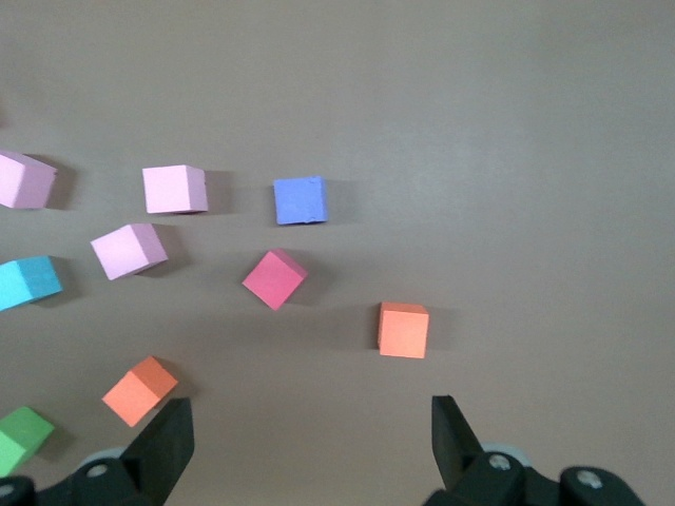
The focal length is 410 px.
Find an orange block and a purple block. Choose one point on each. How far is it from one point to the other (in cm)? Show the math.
Orange block: pixel (404, 322), depth ~ 54.4 cm
Purple block: pixel (26, 178), depth ~ 56.0 cm
Offset in the image plane ~ 55.5 cm
Depth offset = 56.0 - 54.4 = 1.6 cm
Total distance = sqrt(offset in the image plane**2 + depth offset**2) = sqrt(55.5**2 + 1.6**2) = 55.5 cm
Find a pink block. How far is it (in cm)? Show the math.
Location: (275, 278)
Edges: (258, 263), (292, 292)
Span in the image = sqrt((292 - 258)**2 + (292 - 263)**2) = 45 px
Real span ~ 5.9 cm
Distance from the camera = focal length * real span / span in the image = 410 * 5.9 / 45 = 53.8 cm
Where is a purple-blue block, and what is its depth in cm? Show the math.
Location: (301, 195)
Edges: (275, 202), (325, 198)
Span in the image = sqrt((325 - 275)**2 + (202 - 198)**2) = 50 px
Real span ~ 6.6 cm
Distance from the camera = focal length * real span / span in the image = 410 * 6.6 / 50 = 54.1 cm
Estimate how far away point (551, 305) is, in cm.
59.2
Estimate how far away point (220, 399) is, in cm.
62.8
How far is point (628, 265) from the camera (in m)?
0.581
